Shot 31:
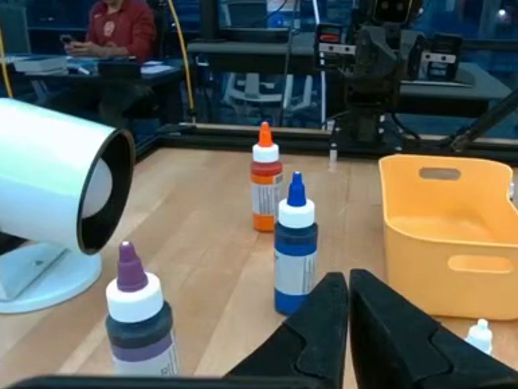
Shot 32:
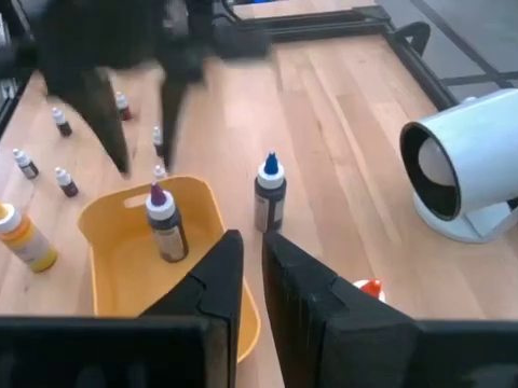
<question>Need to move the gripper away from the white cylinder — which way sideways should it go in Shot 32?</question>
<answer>left</answer>
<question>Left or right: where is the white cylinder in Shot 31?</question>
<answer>left</answer>
